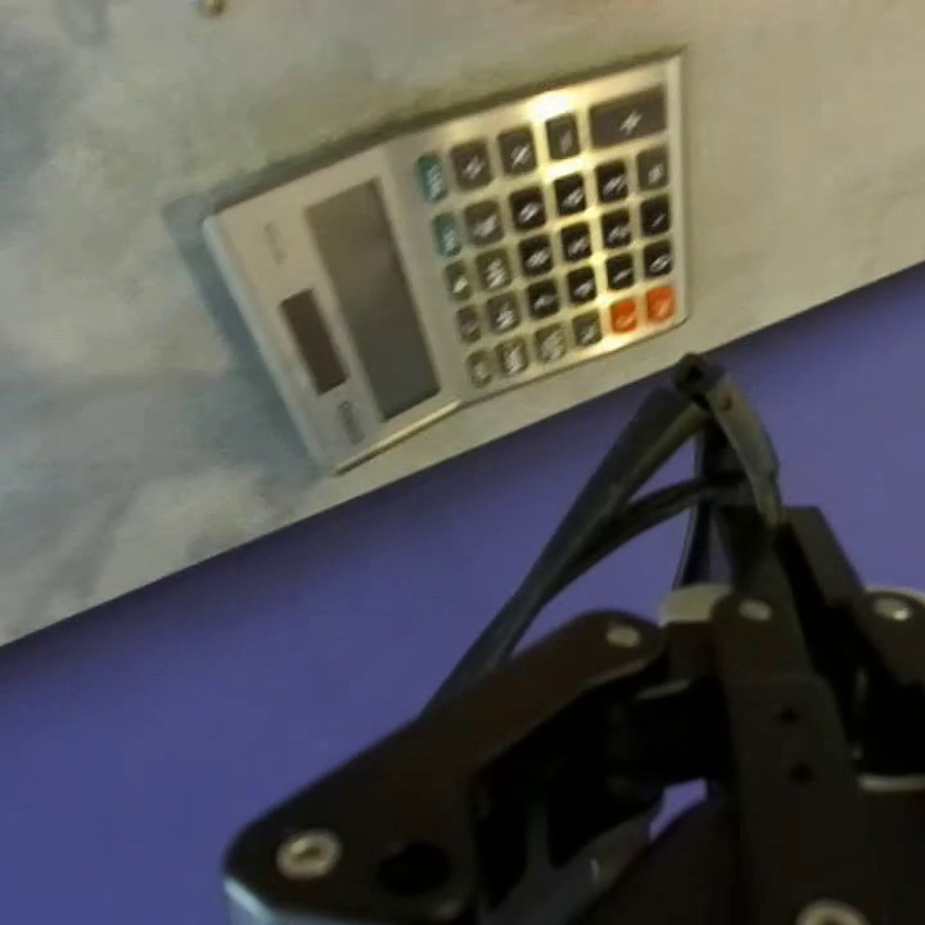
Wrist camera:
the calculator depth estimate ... 29.2 cm.
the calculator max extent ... 14.4 cm.
